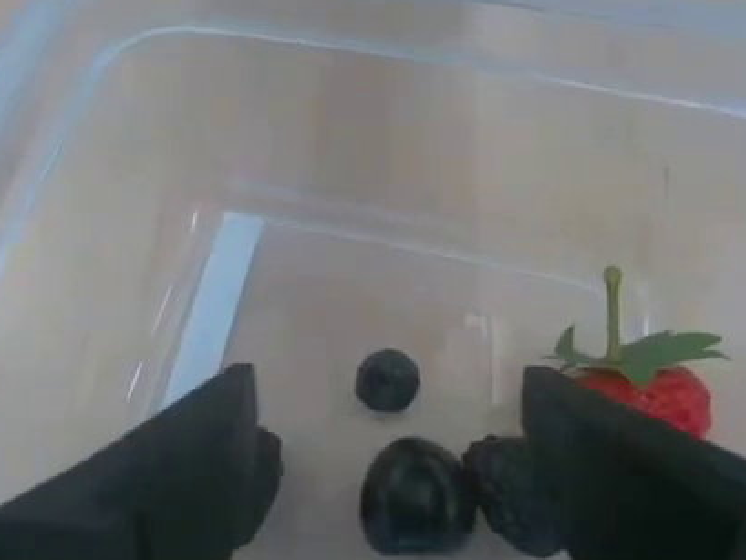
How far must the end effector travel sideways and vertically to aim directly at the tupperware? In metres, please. 0.023 left, then 0.031 up
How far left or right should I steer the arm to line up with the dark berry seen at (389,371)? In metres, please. 0.004 right
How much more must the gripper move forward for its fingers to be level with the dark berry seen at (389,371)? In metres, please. 0.035
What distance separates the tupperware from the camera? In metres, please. 0.174
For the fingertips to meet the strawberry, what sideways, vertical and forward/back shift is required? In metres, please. 0.053 right, then 0.000 up, then 0.014 forward
